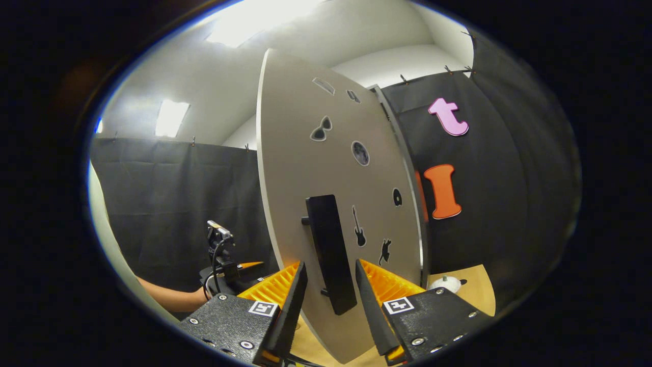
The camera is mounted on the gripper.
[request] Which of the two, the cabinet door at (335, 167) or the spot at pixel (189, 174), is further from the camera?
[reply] the spot at pixel (189, 174)
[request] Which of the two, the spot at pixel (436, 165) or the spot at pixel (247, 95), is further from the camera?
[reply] the spot at pixel (247, 95)
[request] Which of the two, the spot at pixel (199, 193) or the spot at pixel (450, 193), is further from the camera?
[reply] the spot at pixel (199, 193)
